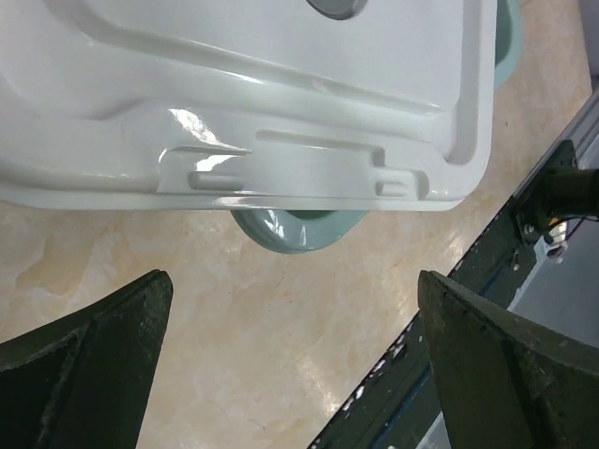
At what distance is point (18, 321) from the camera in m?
0.226

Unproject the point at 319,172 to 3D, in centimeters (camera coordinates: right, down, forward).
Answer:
(0.6, -1.7, 14.1)

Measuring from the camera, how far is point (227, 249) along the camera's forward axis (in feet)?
0.994

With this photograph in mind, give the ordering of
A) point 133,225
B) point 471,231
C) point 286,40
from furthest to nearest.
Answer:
point 471,231 > point 133,225 > point 286,40

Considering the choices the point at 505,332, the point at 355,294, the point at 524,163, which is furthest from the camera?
the point at 524,163

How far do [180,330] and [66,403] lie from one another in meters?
0.209

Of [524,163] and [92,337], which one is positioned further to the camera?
[524,163]

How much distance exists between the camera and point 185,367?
11.35 inches

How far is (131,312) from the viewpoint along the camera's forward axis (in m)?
0.113

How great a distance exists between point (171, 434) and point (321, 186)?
22.9 centimetres

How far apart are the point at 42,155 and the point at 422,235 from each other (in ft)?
1.297

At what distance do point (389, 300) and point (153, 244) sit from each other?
0.238 metres

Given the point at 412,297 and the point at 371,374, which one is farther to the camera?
the point at 412,297

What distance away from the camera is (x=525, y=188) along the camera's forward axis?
0.574 meters

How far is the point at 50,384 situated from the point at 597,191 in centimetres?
62.6

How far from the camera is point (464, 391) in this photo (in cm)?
11.0

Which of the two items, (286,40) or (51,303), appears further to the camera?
(51,303)

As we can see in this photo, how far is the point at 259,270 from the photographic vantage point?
1.054ft

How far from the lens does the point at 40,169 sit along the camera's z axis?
94 mm

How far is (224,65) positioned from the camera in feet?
0.411

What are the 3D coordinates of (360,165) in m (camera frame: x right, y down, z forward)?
(0.021, -0.021, 0.152)

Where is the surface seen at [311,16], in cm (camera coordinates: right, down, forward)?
(0.4, -6.7, 14.0)

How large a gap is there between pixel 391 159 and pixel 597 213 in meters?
0.509
